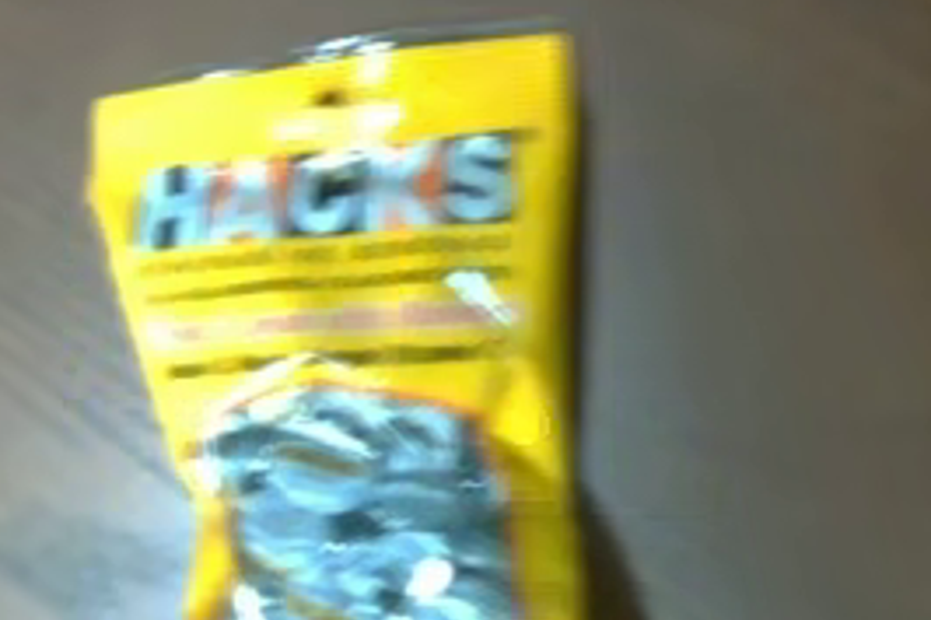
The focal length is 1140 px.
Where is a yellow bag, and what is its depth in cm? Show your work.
Pixel: (327, 187)
Endpoints: (158, 419), (566, 388)
Apparent size = √((566 − 158)² + (419 − 388)²) = 409 px
True size ≈ 9.4 cm
Distance from the camera = focal length × true size ÷ apparent size = 1140 × 9.4 ÷ 409 = 26.2 cm
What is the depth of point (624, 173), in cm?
25.4
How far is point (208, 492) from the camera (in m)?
0.264
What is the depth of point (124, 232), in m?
0.263
